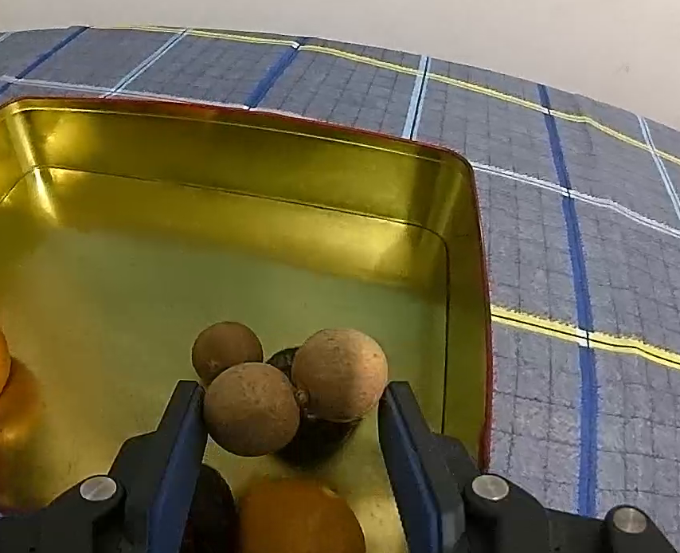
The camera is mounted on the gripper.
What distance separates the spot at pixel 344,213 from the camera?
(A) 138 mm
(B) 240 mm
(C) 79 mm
(B)
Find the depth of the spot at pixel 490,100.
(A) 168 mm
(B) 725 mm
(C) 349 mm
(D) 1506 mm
(C)
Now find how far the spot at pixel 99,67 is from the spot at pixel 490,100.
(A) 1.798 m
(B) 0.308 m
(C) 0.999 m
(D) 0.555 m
(B)
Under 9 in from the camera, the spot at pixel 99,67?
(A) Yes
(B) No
(B)
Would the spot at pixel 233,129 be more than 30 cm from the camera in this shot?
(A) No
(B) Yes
(A)
